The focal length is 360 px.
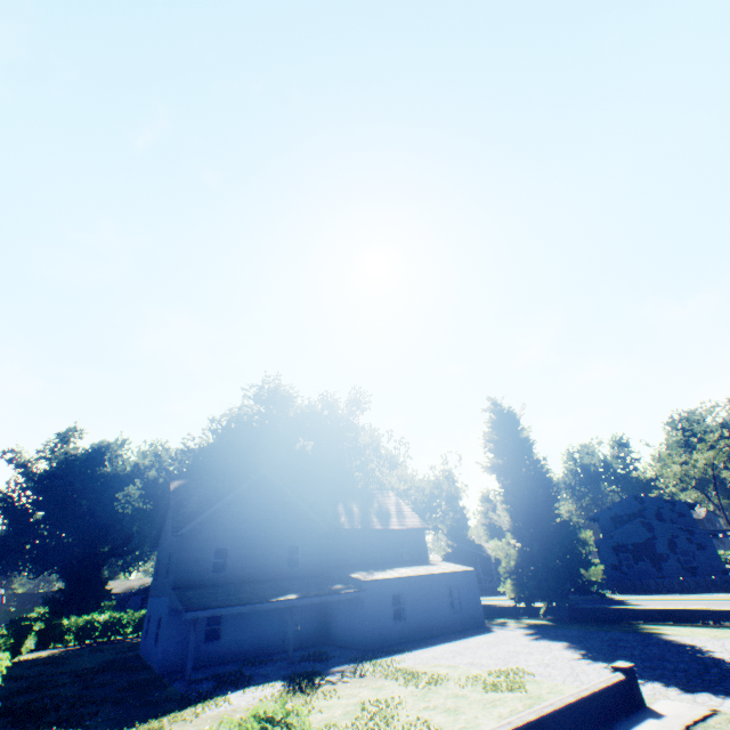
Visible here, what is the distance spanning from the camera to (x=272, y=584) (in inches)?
896

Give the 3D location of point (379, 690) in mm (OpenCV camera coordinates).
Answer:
(527, 12045, 13500)

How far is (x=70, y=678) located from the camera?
2055cm

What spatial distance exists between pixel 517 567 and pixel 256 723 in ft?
77.2

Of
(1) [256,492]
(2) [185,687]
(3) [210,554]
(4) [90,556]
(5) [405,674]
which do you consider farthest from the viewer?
(4) [90,556]

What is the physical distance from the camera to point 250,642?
22266mm

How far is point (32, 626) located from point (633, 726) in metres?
42.6

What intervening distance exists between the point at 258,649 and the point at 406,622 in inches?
364

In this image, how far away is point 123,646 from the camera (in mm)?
31094

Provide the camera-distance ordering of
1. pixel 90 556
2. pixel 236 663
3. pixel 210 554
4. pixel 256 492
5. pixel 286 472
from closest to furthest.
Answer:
pixel 236 663 → pixel 210 554 → pixel 256 492 → pixel 286 472 → pixel 90 556

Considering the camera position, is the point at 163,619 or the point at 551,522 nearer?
the point at 163,619

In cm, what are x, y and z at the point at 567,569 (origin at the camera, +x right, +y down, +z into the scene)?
(1310, 1324, 2361)

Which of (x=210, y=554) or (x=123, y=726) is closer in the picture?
(x=123, y=726)

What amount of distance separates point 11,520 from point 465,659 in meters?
68.9

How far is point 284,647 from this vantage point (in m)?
23.1

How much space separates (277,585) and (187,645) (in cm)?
548

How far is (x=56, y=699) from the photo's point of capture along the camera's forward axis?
1627 cm

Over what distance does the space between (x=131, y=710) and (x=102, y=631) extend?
107 ft

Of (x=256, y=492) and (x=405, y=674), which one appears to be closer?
(x=405, y=674)

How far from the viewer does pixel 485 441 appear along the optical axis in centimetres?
3195

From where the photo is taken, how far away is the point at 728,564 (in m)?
51.5

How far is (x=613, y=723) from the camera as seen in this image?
900cm

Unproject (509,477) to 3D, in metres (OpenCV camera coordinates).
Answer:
(11.11, 8.65, 28.09)
